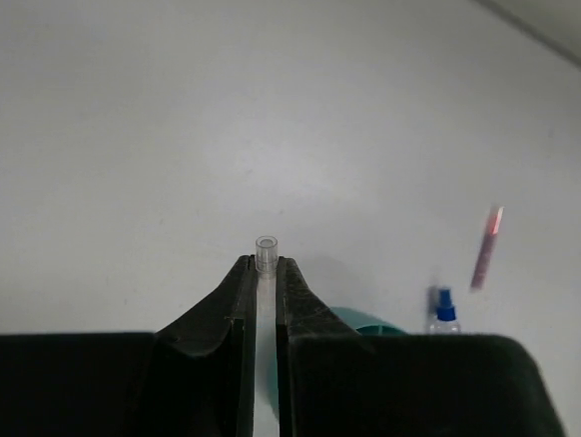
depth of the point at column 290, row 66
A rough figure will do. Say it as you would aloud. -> Forty-one centimetres.
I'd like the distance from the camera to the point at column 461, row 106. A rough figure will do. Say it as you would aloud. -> Fifty centimetres.
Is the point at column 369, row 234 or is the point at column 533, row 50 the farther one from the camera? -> The point at column 533, row 50.
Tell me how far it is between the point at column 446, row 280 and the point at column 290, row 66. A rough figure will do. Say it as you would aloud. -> Thirty-three centimetres.
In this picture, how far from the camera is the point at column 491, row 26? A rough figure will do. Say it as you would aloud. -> Fifty-two centimetres.
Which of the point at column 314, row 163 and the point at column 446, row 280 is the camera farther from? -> The point at column 446, row 280.
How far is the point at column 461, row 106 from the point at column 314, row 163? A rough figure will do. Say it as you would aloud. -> Twenty-two centimetres.
